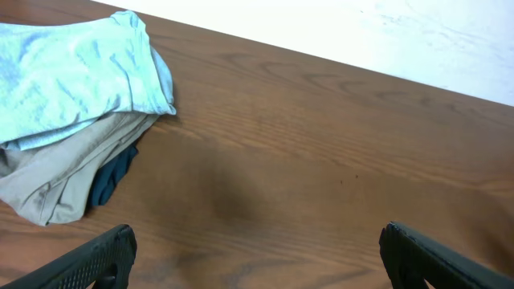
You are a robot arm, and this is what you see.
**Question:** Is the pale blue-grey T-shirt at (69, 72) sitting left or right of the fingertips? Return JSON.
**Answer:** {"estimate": "left"}

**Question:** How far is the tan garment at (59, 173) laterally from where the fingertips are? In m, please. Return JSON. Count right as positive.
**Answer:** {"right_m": -0.238}

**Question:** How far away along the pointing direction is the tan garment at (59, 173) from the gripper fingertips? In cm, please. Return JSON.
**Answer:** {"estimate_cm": 19.0}

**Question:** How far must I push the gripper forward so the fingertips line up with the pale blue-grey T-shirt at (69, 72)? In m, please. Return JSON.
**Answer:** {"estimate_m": 0.249}

